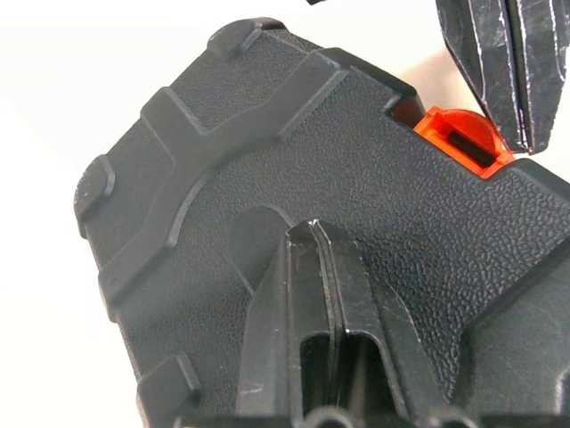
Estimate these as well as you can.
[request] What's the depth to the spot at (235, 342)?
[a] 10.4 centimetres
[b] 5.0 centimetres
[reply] [a] 10.4 centimetres
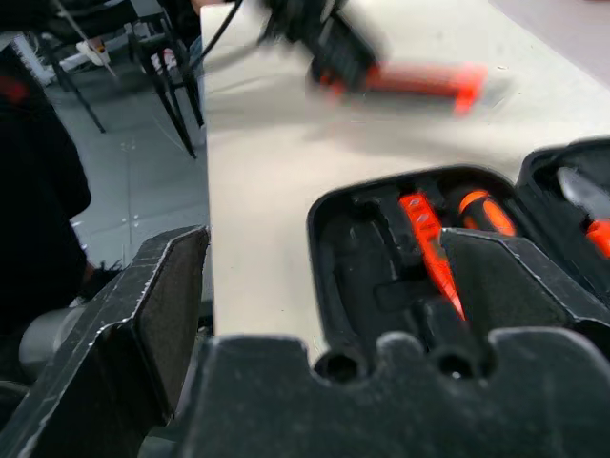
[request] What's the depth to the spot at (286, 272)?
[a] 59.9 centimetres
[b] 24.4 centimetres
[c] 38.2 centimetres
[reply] [b] 24.4 centimetres
